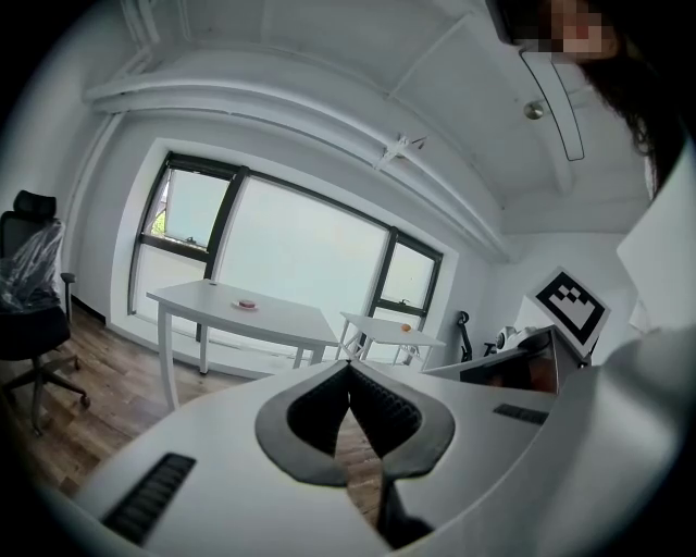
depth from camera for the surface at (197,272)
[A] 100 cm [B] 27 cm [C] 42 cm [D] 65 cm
[A]
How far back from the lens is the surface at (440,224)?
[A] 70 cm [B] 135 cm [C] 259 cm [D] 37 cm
[B]
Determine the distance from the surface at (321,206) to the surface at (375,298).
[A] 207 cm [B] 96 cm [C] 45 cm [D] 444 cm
[B]
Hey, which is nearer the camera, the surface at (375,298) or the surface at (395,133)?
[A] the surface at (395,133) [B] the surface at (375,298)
[A]
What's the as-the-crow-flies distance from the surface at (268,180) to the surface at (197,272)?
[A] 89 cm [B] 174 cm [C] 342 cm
[A]
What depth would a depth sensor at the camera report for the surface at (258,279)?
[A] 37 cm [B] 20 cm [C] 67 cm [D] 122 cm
[D]
